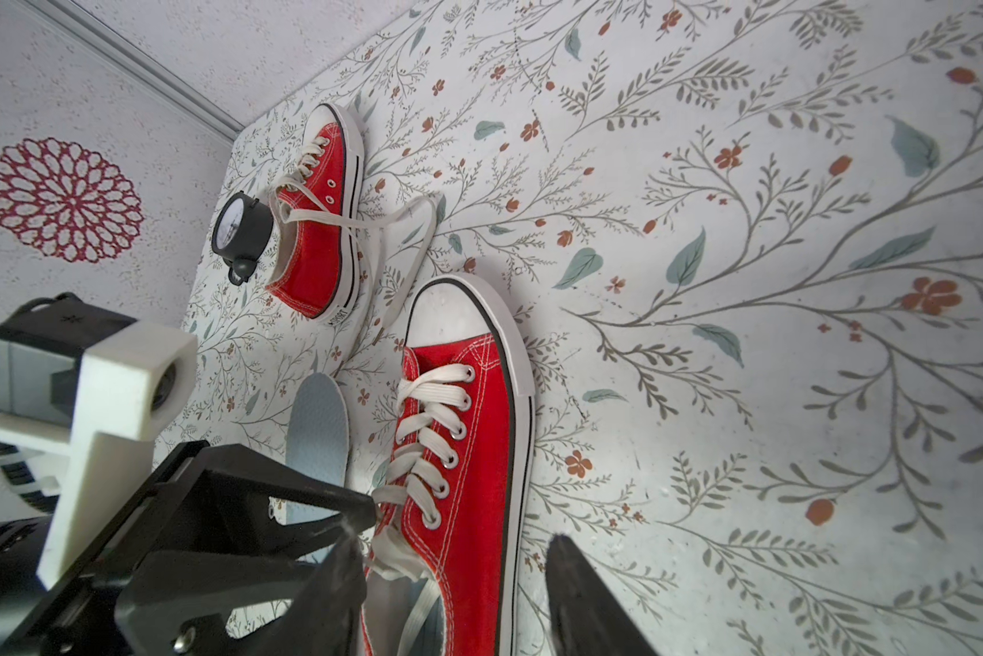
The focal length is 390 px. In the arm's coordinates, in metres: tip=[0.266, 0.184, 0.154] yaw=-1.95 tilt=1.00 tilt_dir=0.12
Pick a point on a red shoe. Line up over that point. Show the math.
Red shoe: pixel (449, 498)
Going straight down, the gripper lands at: (618, 530)
Offset right in the image ≈ -0.067 m
Offset up in the image ≈ 0.013 m
Image right, in the arm's axes = (cos(yaw), sin(yaw)) = (cos(-1.95), sin(-1.95)) = (-0.370, -0.929)
Image up, in the arm's axes = (-sin(yaw), cos(yaw)) = (0.929, -0.370)
Move = offset right × image right + offset up × image up = -0.067 × (-0.370, -0.929) + 0.013 × (0.929, -0.370) = (0.037, 0.057) m
New position = tip + move = (0.266, 0.184) + (0.037, 0.057) = (0.303, 0.241) m
Distance to move = √(0.037² + 0.057²) = 0.068 m
Already lined up (within 0.02 m)? 0.068 ≥ 0.02, so no
